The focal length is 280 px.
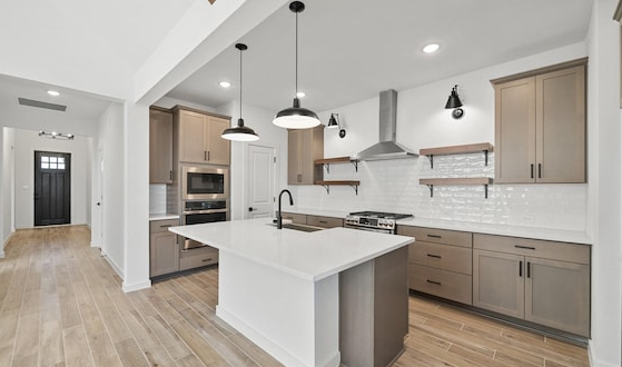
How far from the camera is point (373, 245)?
1917 mm

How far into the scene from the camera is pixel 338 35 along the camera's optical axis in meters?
2.62

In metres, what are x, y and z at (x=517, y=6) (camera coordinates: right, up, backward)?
(1.62, 1.39, -2.24)

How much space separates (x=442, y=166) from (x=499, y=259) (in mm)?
1384

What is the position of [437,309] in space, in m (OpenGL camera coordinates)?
(1.36, -1.36, -2.94)

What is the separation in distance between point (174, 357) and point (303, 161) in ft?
12.1

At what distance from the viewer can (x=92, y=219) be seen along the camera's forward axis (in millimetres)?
6059

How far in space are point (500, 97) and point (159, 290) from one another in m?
4.53

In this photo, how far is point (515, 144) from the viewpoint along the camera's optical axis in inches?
113

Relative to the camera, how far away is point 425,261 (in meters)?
3.13

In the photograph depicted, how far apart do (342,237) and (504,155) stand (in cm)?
204

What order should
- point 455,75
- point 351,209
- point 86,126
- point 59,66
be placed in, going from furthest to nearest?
point 86,126, point 351,209, point 455,75, point 59,66

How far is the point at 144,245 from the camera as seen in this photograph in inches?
140

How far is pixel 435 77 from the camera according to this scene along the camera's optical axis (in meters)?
3.62

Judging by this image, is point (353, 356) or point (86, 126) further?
point (86, 126)

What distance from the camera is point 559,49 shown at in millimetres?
2899

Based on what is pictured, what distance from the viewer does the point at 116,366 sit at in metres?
1.92

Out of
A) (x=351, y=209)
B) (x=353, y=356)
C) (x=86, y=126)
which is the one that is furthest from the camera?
(x=86, y=126)

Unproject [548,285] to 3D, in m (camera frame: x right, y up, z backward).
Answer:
(2.05, -0.89, -2.40)

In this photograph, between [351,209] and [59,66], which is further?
[351,209]

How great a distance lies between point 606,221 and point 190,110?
4585 mm

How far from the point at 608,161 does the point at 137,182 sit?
4555mm
